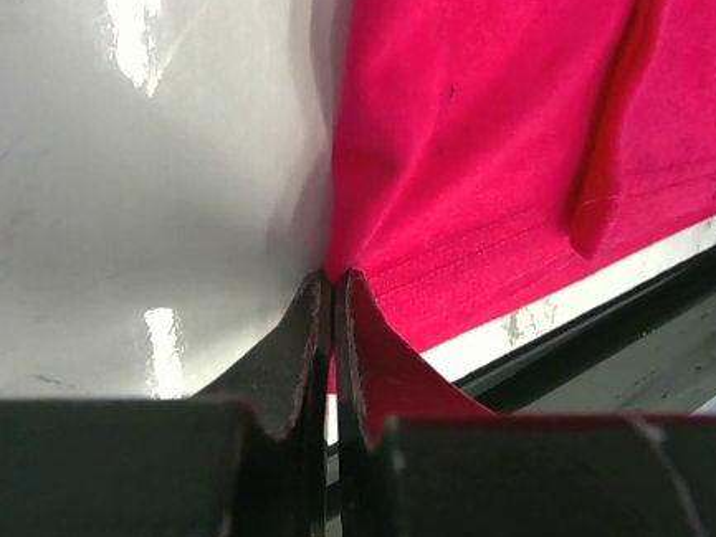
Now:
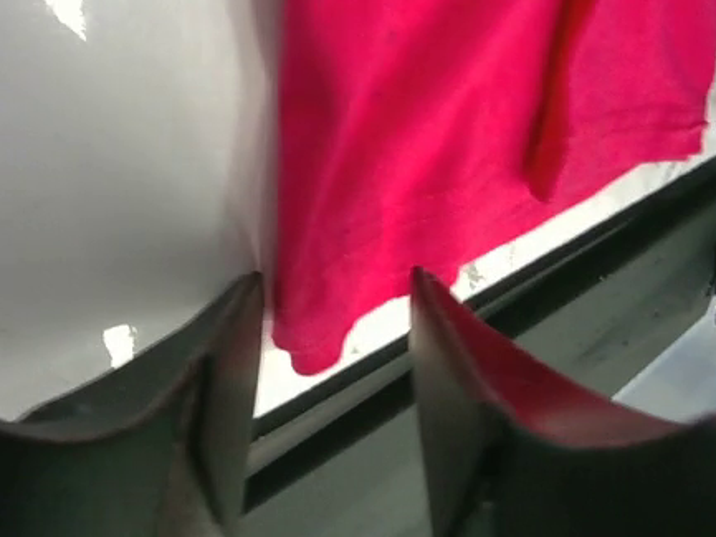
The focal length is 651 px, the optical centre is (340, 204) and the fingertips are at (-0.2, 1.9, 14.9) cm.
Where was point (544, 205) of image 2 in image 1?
[587, 260]
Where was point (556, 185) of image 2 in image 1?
[600, 241]
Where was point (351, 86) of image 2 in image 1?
[411, 143]
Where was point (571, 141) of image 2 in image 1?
[617, 197]
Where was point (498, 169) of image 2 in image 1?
[540, 221]
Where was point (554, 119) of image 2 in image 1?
[599, 177]
